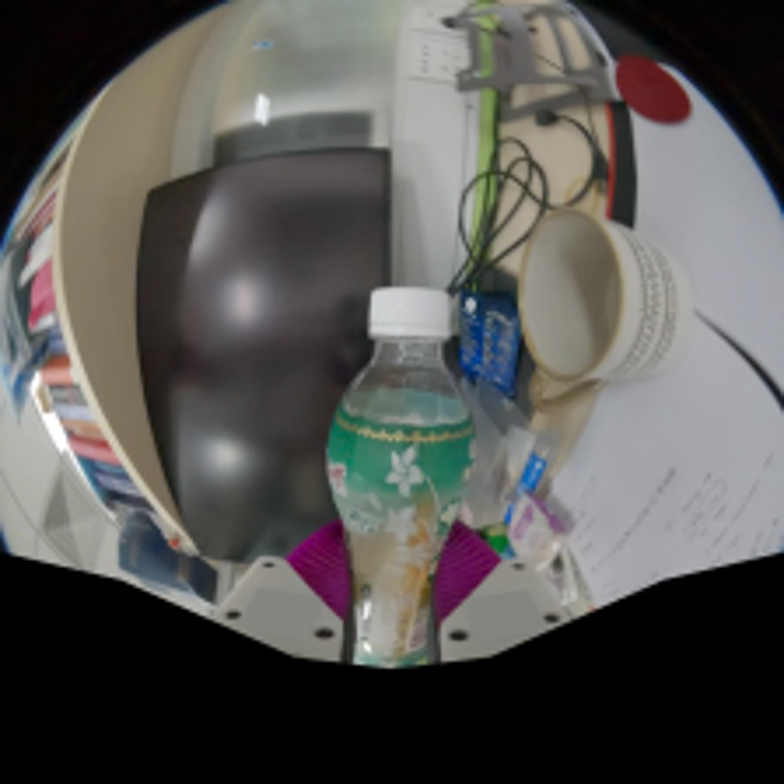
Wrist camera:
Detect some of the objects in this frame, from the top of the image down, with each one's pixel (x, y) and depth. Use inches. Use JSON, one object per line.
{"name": "black cable", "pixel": [474, 271], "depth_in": 14.6}
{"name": "black monitor", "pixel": [257, 278], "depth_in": 11.2}
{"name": "white mug", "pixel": [600, 302], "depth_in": 6.6}
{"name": "blue packet", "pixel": [491, 337], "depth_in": 12.4}

